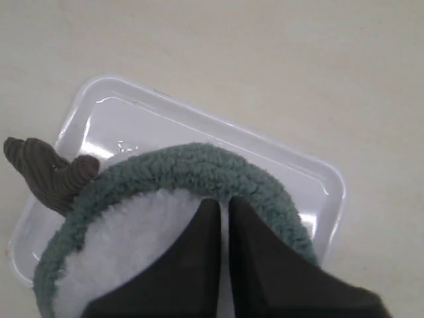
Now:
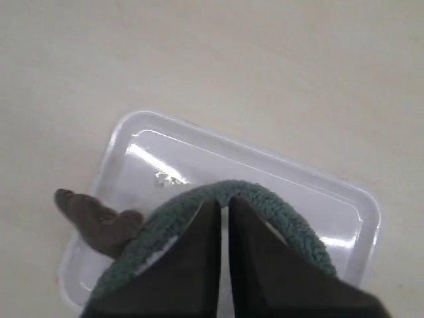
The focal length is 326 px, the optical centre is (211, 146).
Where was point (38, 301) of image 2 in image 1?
out of view
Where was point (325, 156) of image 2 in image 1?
[288, 133]
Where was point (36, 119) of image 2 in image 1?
out of view
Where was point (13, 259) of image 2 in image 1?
out of view
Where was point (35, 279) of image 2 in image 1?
out of view
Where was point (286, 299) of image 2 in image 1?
on the gripper
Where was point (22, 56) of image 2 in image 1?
out of view
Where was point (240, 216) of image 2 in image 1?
on the gripper
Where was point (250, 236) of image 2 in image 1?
on the gripper
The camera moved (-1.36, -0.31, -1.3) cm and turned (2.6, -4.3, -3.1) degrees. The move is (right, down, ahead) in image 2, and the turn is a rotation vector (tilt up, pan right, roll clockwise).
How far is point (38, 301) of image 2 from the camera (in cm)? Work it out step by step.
Same point in image 1: out of view, so can't triangulate
Estimated depth ≈ 30.2 cm
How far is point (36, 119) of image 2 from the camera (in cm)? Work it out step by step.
Same point in image 1: out of view, so can't triangulate
Estimated depth ≈ 32.0 cm
